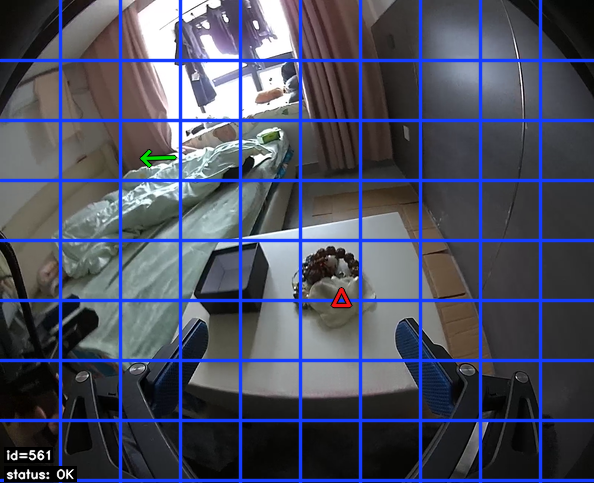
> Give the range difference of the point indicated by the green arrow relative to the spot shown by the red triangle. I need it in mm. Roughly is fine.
1411 mm
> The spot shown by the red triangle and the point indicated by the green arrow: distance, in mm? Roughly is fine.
2390 mm
